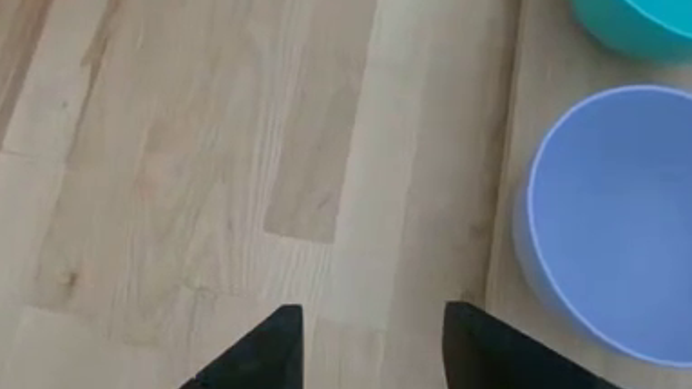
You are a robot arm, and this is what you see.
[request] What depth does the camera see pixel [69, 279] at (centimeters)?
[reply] 36.6 cm
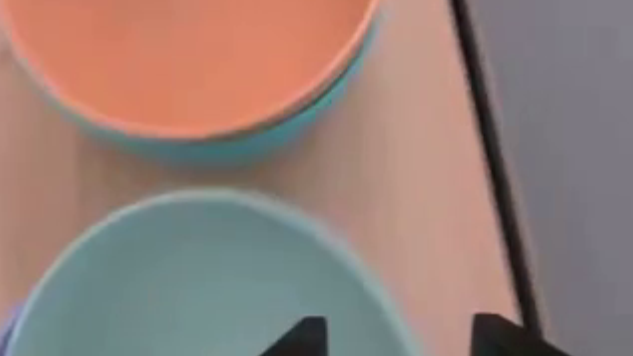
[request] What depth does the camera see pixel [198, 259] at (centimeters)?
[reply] 22.7 cm
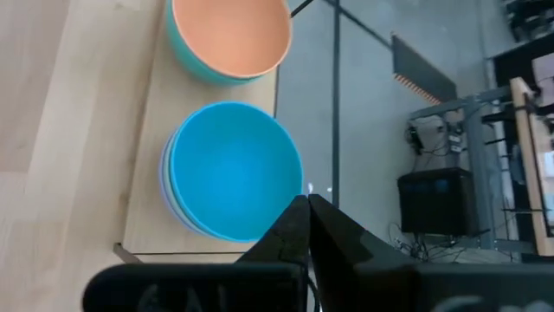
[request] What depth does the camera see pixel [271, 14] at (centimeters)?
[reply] 37.8 cm
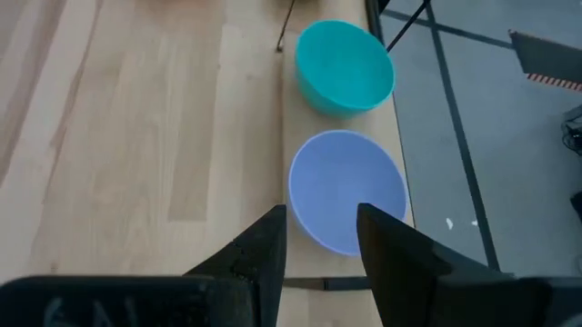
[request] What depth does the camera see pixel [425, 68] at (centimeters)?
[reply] 188.6 cm
